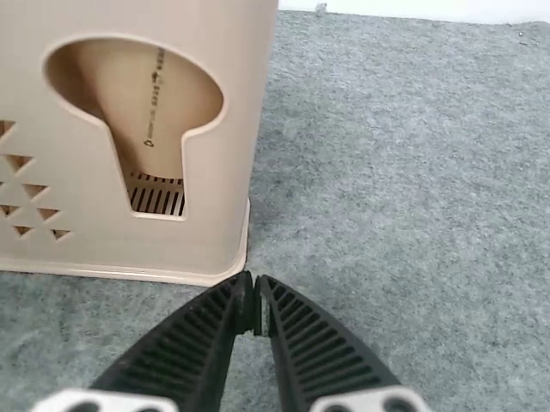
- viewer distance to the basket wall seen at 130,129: 12.2 centimetres
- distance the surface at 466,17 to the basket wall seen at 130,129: 34.5 centimetres
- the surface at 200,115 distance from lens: 11.7 centimetres
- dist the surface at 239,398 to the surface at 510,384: 12.1 centimetres
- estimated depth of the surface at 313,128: 25.1 centimetres
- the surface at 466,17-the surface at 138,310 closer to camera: the surface at 138,310
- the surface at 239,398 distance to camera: 15.7 centimetres
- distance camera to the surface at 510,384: 17.4 centimetres
